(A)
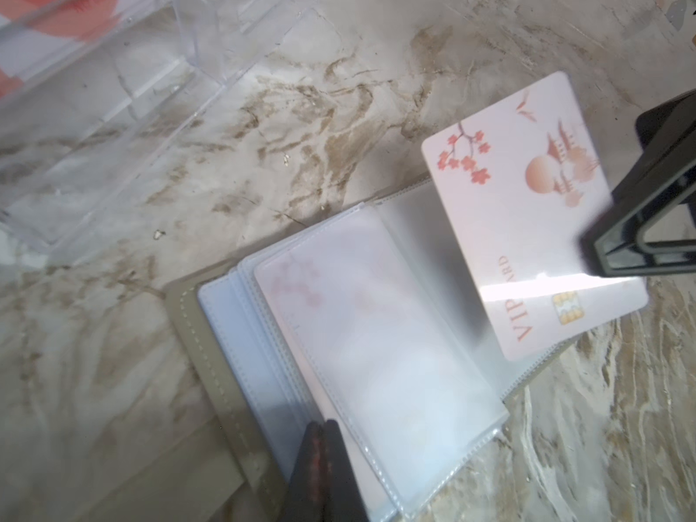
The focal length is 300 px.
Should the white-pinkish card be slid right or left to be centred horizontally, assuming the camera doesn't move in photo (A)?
left
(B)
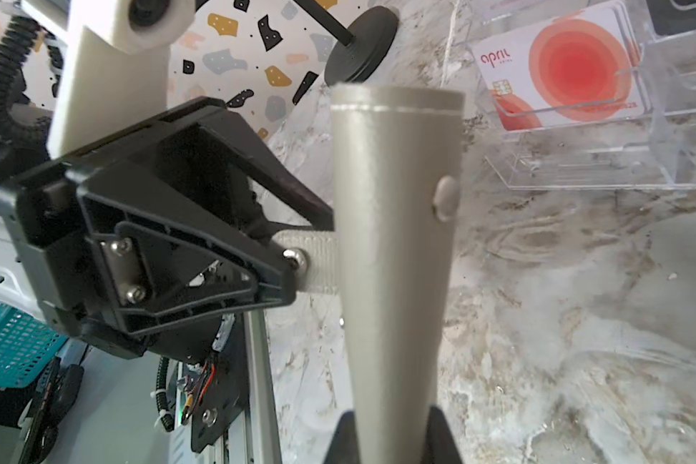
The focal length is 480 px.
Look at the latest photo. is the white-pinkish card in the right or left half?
right
